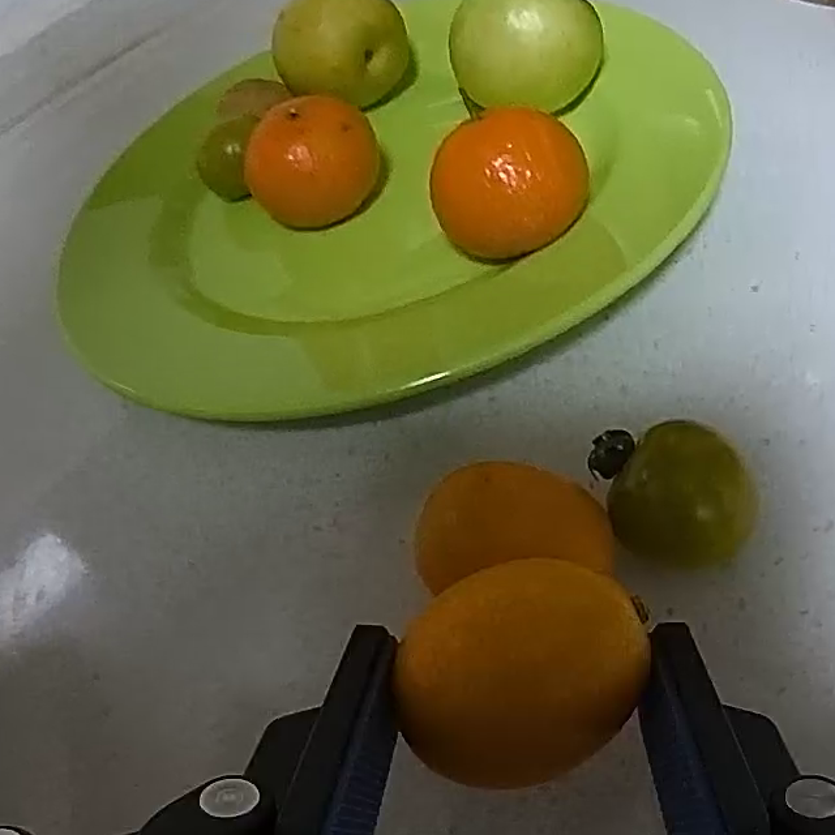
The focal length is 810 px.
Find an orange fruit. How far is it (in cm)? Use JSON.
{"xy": [522, 671], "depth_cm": 10.1}
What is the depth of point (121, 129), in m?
0.335
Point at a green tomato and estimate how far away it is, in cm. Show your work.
Position in the image: (685, 495)
Edges: (626, 462), (749, 538)
Size in pixels = √((749 - 626)² + (538 - 462)²) = 145 px
Real size ≈ 2.7 cm
Distance = focal length × real size / size in pixels = 810 × 2.7 / 145 = 15.1 cm
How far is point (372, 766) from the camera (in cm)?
9.4
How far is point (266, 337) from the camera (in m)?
0.202
